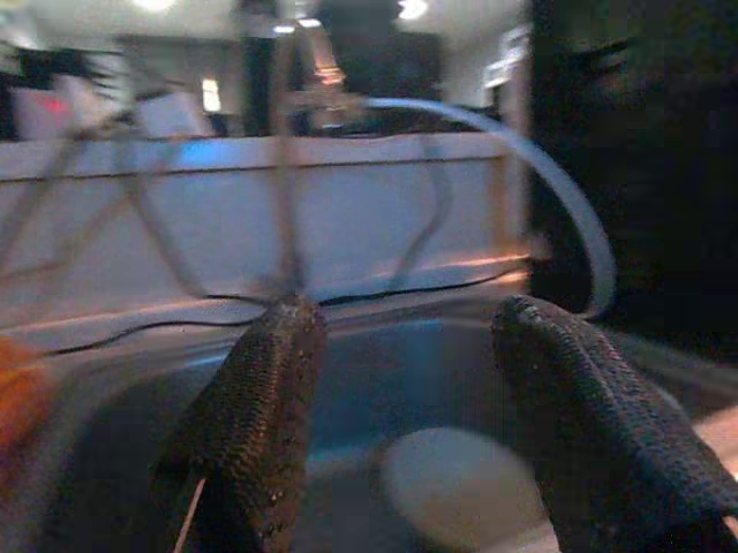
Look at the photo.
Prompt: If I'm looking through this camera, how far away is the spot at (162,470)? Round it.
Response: Around 6 cm

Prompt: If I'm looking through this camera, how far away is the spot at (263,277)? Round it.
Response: Around 59 cm

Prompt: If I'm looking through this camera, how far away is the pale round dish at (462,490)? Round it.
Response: Around 50 cm

